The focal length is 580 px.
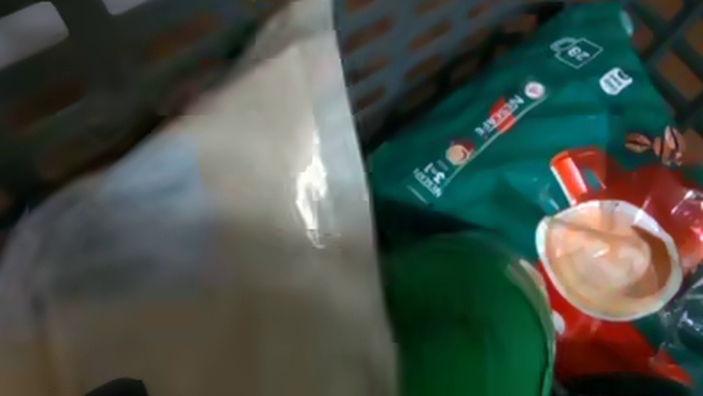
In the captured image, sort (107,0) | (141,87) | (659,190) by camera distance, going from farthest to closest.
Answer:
(659,190), (141,87), (107,0)

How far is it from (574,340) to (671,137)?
0.085 metres

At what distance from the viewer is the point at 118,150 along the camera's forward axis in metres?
0.186

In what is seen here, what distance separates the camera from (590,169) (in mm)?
204

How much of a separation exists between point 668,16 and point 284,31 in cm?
18.1

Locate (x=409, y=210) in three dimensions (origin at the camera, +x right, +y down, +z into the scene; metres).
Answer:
(0.022, 0.005, 0.217)

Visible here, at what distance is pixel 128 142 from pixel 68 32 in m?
0.050

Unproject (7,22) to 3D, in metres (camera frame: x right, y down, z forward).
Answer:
(-0.070, -0.036, 0.130)

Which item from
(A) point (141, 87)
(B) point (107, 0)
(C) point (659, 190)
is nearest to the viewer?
(B) point (107, 0)

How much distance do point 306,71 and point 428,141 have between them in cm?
6.6

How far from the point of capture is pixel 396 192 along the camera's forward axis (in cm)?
22.0

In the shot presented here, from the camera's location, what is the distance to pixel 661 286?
196mm

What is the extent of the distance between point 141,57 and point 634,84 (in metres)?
0.173

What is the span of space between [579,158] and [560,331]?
0.064m

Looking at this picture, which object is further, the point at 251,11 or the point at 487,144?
the point at 487,144

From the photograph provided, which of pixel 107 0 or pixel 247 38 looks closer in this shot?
pixel 107 0

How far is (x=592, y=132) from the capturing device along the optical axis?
8.18 inches

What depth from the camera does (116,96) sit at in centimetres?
16.8

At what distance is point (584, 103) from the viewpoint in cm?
21.3

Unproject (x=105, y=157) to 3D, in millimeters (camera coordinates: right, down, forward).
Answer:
(-73, -12, 184)

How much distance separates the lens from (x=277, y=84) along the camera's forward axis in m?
0.181

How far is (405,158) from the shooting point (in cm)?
22.8

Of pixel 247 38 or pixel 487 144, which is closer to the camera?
pixel 247 38
